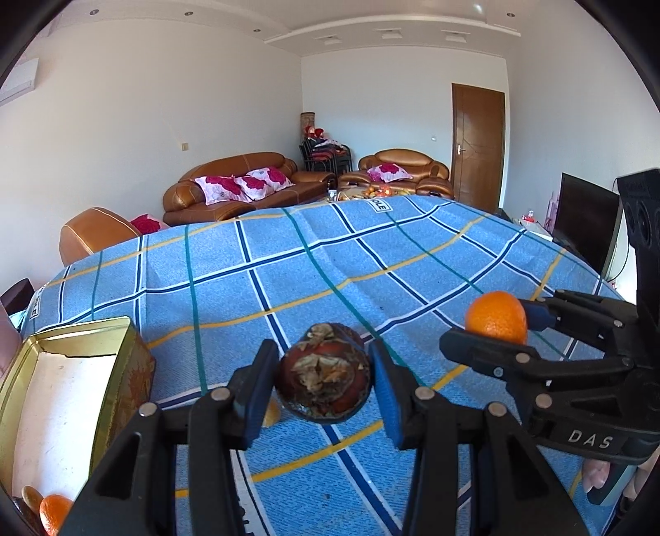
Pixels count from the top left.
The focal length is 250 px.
- what depth is the dark brown-red fruit located at x=326, y=377 at
Answer in inches. No need to be exact.
= 4
- Work out how far the surface at x=162, y=103 is from the camera's viewpoint. Answer in inches. No need to be exact.
= 68
- What's the camera depth reading for the surface at x=208, y=250 in inches? No need to be exact.
= 12
- nearer the camera? the open gold tin box located at x=128, y=383 or the orange located at x=497, y=315
= orange
- How much distance separates the camera from the blue checked tablecloth located at x=330, y=255 in inches? No need to be exact.
= 13
- Looking at this photo, what's the depth of the surface at x=484, y=166 in inches? No need to be exact.
= 123
- Estimate the real-world distance between the open gold tin box located at x=128, y=383 and the blue checked tablecloth located at x=330, y=255. Answer in inches. No need to be exact.
= 11
